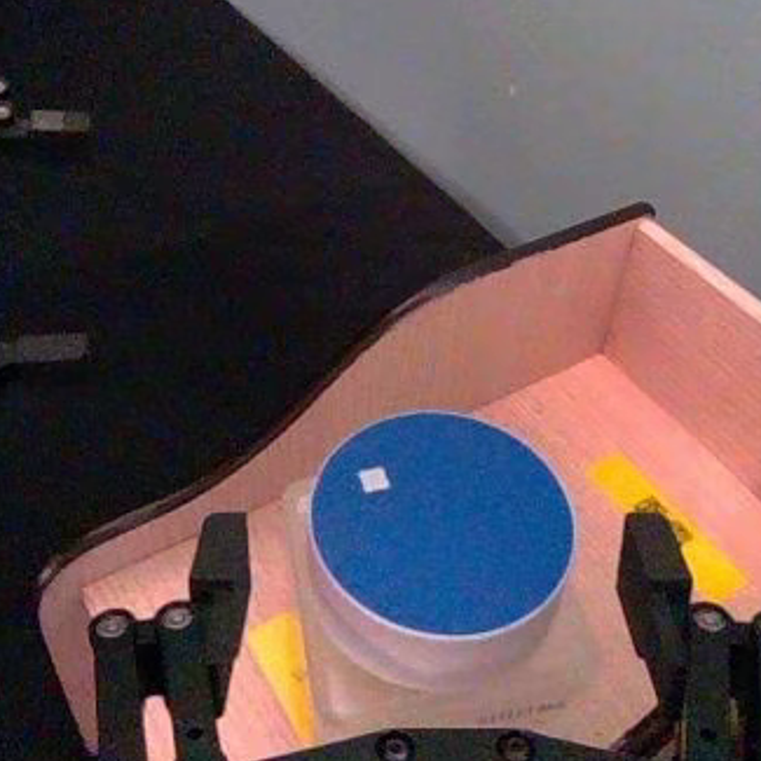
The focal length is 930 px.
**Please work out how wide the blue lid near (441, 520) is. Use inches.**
2.0in

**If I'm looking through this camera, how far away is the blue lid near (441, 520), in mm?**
182mm

